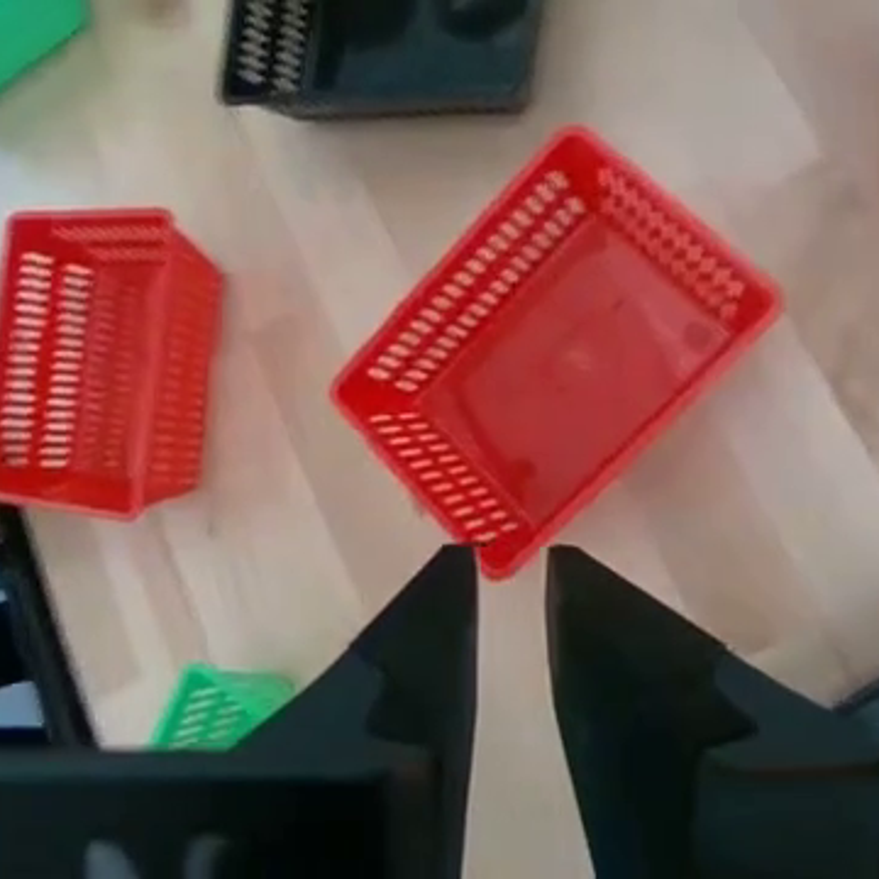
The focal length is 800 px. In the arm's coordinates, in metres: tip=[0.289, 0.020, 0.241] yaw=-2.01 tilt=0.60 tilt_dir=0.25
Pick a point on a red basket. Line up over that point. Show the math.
Red basket: pixel (557, 367)
Where the gripper would land: (695, 531)
Gap right in the picture ≈ -0.059 m
Gap up in the picture ≈ 0.075 m
Picture right, in the arm's axes = (cos(yaw), sin(yaw)) = (cos(-2.01), sin(-2.01)) = (-0.425, -0.905)
Picture up, in the arm's axes = (-sin(yaw), cos(yaw)) = (0.905, -0.425)
Move = gap right × picture right + gap up × picture up = -0.059 × (-0.425, -0.905) + 0.075 × (0.905, -0.425) = (0.093, 0.022) m
Target = tip + move = (0.289, 0.020) + (0.093, 0.022) = (0.382, 0.042) m
Distance to move = √(0.093² + 0.022²) = 0.096 m
Lined up already (within 0.02 m)? 0.096 ≥ 0.02, so no
